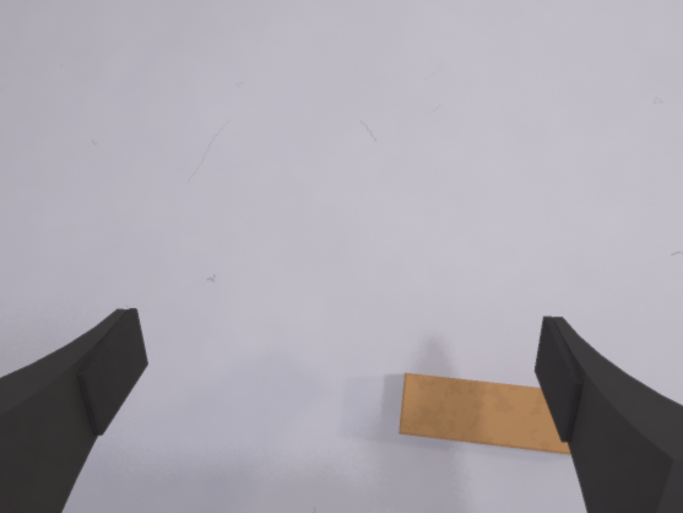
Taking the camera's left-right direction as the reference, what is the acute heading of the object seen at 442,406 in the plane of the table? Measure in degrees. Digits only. 8
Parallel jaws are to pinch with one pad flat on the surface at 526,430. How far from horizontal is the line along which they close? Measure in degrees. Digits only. 90
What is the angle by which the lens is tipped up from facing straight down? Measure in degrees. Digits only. 17
